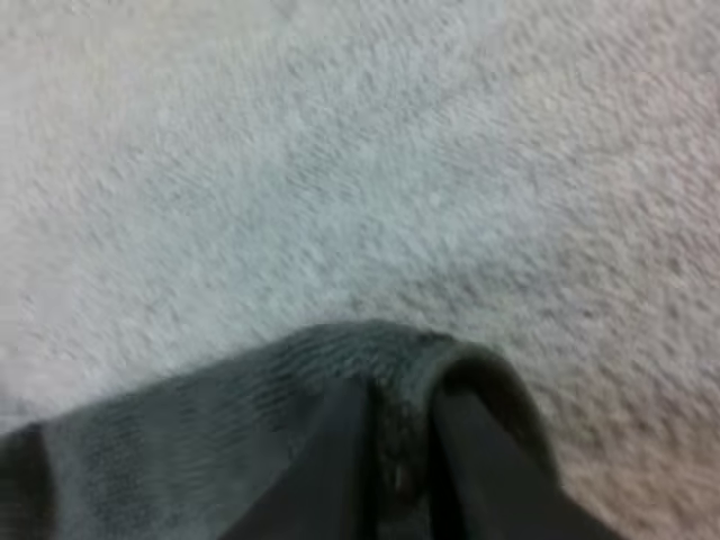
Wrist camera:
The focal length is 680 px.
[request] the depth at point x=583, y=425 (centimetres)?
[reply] It's 13.9 cm away.
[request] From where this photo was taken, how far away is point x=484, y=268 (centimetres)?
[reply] Estimated at 14.9 cm.
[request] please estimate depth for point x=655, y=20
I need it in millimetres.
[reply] The camera is 134 mm from point x=655, y=20.
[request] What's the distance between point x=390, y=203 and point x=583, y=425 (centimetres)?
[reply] Best guess: 6.4 cm.
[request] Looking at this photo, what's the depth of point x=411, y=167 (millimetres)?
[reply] Roughly 158 mm from the viewpoint.
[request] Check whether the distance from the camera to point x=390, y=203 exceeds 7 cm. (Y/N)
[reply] Y
